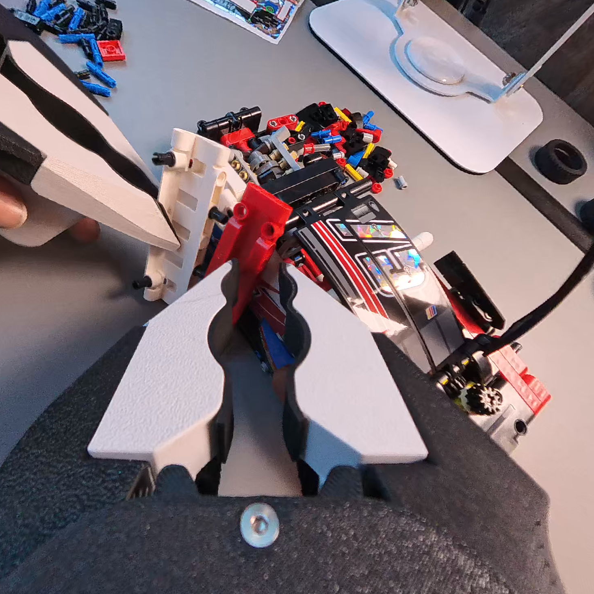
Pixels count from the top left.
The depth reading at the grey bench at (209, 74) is 0.253 meters.
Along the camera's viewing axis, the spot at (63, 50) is 0.217 meters out.
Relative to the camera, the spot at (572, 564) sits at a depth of 0.201 meters.
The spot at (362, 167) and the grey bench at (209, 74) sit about 0.142 meters from each other.
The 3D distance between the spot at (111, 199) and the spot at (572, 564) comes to 0.305 meters.
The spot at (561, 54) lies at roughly 2.134 meters from the camera.
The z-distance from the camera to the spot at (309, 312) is 0.103 meters.
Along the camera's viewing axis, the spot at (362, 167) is 0.260 meters out.
